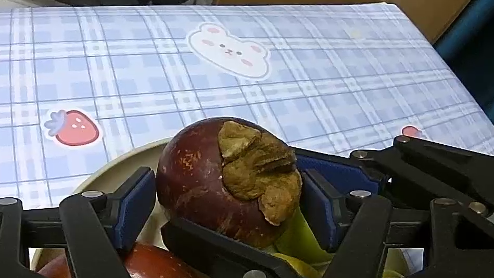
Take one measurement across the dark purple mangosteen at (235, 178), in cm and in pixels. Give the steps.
True span ≈ 5.4 cm
Edge pixels: (162, 154), (298, 200)
Apparent span = √((298 − 162)² + (200 − 154)²) = 144 px
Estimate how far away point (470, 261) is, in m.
0.061
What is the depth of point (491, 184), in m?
0.128
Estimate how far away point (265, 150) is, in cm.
13.9
